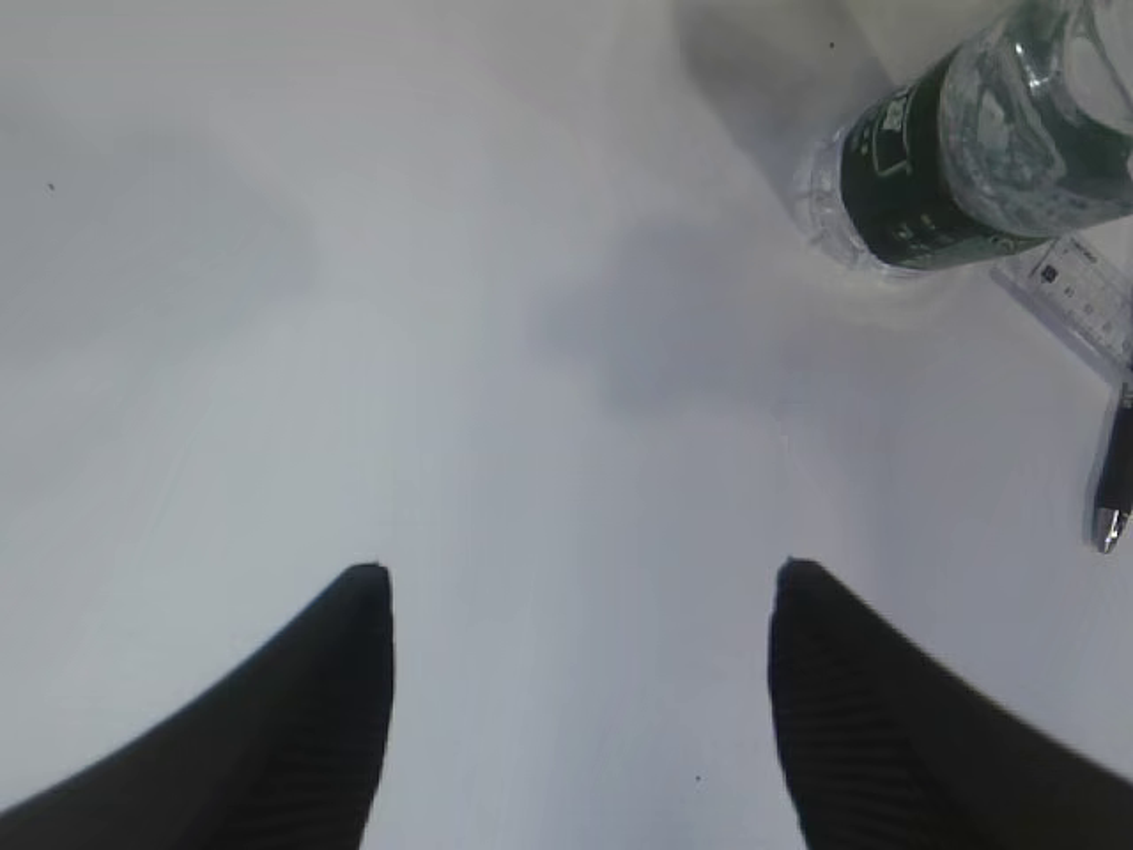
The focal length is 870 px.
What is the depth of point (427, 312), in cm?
28.6
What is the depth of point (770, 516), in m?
0.305
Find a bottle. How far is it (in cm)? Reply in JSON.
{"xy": [1001, 154], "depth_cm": 21.3}
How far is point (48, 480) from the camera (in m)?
0.265
